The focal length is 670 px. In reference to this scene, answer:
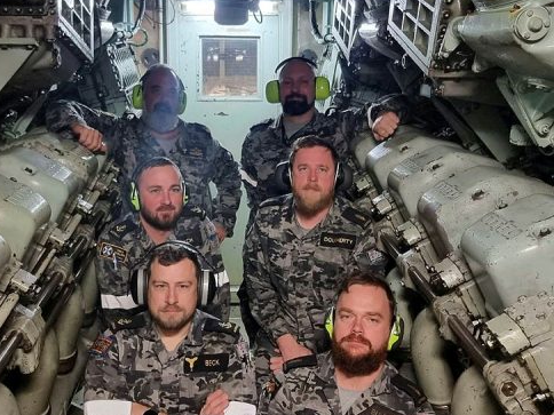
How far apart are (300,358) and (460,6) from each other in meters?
1.95

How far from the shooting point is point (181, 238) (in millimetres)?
4148

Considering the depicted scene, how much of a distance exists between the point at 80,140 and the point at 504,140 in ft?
9.76

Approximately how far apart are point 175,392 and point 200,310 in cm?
44

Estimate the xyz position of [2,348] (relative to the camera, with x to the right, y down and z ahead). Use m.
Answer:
(-1.15, 0.59, 2.75)

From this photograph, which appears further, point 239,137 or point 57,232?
point 239,137

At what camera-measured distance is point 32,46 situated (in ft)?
12.0

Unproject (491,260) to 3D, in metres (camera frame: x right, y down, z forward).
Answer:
(0.78, 0.19, 2.47)

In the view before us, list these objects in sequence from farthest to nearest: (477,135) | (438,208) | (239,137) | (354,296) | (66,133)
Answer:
(239,137) > (66,133) > (477,135) > (438,208) > (354,296)

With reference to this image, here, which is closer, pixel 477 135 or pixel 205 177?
pixel 477 135

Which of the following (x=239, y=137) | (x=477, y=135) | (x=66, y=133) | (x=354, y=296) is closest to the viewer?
(x=354, y=296)

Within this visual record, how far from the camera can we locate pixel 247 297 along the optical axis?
4.34 meters

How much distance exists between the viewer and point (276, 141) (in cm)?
569

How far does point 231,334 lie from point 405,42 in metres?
2.23

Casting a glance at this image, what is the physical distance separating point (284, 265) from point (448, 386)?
106cm

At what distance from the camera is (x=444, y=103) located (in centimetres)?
444

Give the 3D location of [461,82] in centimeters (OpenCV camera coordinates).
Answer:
(98, -67, 361)

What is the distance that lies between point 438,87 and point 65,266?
2325 mm

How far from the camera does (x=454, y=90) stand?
11.9ft

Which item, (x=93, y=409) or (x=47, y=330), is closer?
(x=93, y=409)

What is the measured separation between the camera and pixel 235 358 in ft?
9.48

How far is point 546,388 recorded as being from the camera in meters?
2.23

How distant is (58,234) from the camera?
3.74 metres
